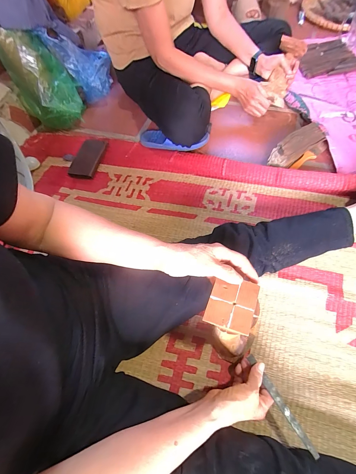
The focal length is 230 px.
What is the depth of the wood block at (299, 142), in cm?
66.6
